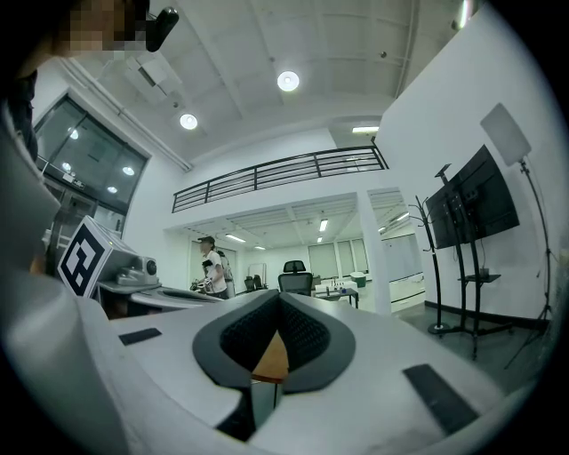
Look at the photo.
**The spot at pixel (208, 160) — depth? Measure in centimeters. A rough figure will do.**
Roughly 399 cm.

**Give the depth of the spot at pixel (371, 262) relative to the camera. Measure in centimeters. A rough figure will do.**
Roughly 204 cm.

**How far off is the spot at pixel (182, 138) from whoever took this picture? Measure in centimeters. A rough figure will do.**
Roughly 370 cm.

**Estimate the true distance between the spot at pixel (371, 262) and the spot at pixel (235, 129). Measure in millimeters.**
Roughly 5078 mm.

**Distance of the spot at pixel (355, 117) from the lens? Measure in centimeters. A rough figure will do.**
Roughly 300 cm.

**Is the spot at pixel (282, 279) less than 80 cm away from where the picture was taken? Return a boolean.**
False

